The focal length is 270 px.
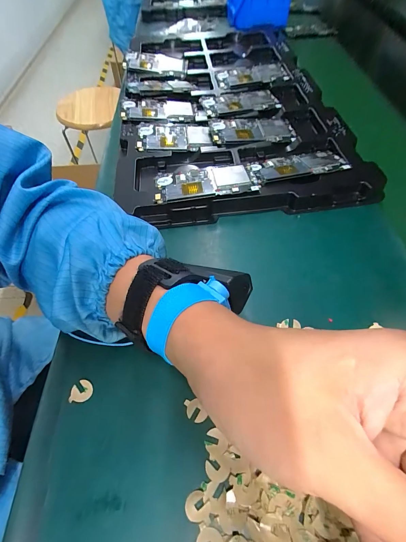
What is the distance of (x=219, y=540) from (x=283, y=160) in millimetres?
396

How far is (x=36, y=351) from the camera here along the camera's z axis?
0.378 metres

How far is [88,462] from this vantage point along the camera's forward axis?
20.1 centimetres

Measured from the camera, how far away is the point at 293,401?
4.01 inches

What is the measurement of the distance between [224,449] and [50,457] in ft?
0.432

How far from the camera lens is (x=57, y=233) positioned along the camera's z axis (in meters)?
0.226

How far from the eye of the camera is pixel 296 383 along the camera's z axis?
10.5 centimetres

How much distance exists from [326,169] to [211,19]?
26.21 inches

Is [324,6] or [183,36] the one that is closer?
[183,36]

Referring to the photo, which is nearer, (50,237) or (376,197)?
(50,237)

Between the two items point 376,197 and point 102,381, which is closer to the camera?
point 102,381

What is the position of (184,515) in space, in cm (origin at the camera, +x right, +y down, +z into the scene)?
(-1.3, 16.6, 18.4)

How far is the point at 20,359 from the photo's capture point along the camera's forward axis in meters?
0.368

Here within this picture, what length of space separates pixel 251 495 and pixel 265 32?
0.744 meters

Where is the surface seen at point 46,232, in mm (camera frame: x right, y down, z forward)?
(-132, -32, 229)

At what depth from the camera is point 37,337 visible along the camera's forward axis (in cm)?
39.8

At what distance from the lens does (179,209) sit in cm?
31.6

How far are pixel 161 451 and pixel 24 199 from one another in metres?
0.238

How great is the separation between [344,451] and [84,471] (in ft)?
0.629

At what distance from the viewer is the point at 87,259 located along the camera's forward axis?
19.6 cm

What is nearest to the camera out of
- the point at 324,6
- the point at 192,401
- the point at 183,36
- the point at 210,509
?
the point at 210,509

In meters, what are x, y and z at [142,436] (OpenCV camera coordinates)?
(-0.047, 0.129, 0.212)

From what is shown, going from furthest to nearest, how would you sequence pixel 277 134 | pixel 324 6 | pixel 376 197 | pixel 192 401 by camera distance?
pixel 324 6
pixel 277 134
pixel 376 197
pixel 192 401
